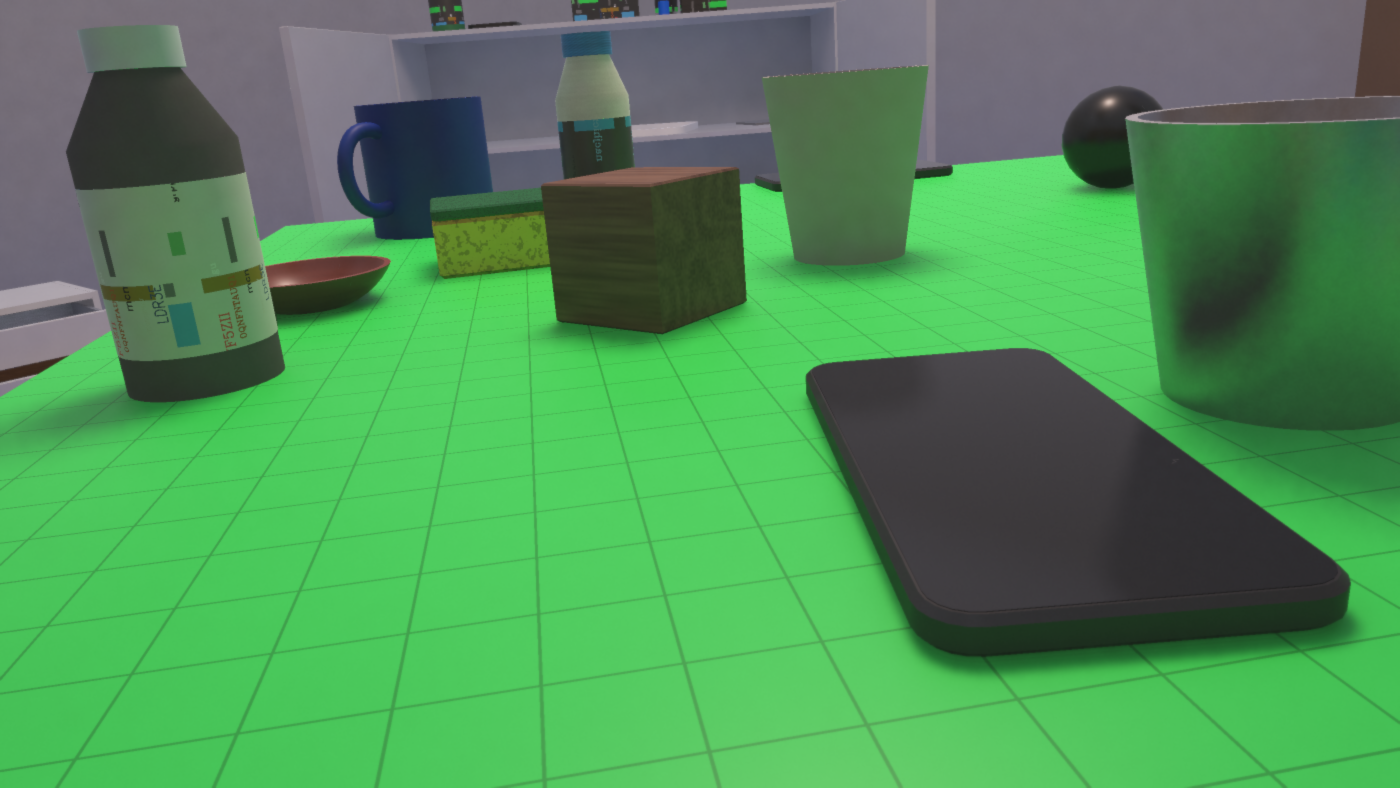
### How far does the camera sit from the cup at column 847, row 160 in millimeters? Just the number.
472

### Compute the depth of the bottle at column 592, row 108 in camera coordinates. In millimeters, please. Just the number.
599

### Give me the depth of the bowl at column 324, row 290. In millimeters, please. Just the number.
459

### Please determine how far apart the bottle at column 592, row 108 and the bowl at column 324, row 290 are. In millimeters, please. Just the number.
214

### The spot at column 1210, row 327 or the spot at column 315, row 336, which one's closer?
spot at column 1210, row 327

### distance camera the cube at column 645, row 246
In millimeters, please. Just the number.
380

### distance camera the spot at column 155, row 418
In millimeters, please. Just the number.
331

